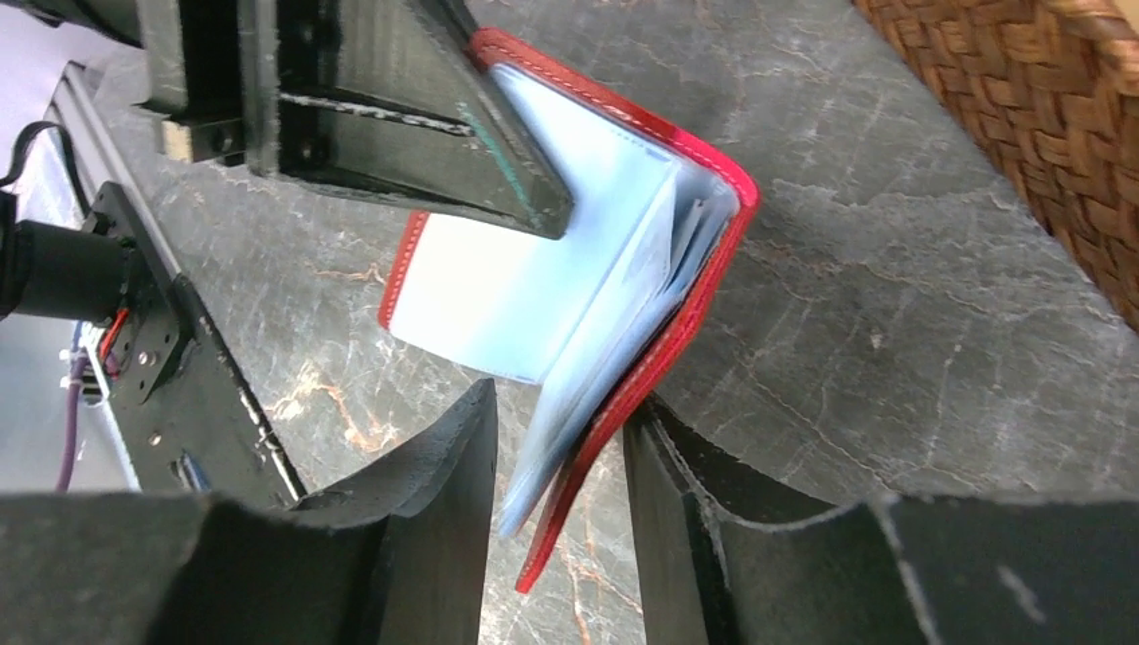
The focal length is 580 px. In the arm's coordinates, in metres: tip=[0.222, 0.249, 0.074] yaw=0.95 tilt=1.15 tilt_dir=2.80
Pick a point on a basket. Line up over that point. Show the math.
Basket: at (1026, 63)
Where the gripper would land: (657, 401)
Error right in the picture ≈ 0.104 m
Error up in the picture ≈ 0.064 m
Picture right, in the arm's axes = (cos(yaw), sin(yaw)) = (cos(0.95), sin(0.95)) = (0.582, 0.813)
Picture up, in the arm's axes = (-sin(yaw), cos(yaw)) = (-0.813, 0.582)
Move = error right × picture right + error up × picture up = 0.104 × (0.582, 0.813) + 0.064 × (-0.813, 0.582) = (0.008, 0.122) m
Goal = tip + move = (0.222, 0.249) + (0.008, 0.122) = (0.230, 0.371) m
Distance to move = √(0.008² + 0.122²) = 0.122 m
Lined up before moving (within 0.02 m)? 0.122 ≥ 0.02, so no
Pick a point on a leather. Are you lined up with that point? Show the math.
Leather: at (496, 47)
Where the gripper would land: (657, 401)
Error right in the picture ≈ -0.006 m
Error up in the picture ≈ 0.088 m
Picture right, in the arm's axes = (cos(yaw), sin(yaw)) = (cos(0.95), sin(0.95)) = (0.582, 0.813)
Picture up, in the arm's axes = (-sin(yaw), cos(yaw)) = (-0.813, 0.582)
Move = error right × picture right + error up × picture up = -0.006 × (0.582, 0.813) + 0.088 × (-0.813, 0.582) = (-0.075, 0.046) m
Goal = tip + move = (0.222, 0.249) + (-0.075, 0.046) = (0.147, 0.295) m
Distance to move = √((-0.075)² + 0.046²) = 0.088 m
Lined up (within 0.02 m)? 0.088 ≥ 0.02, so no
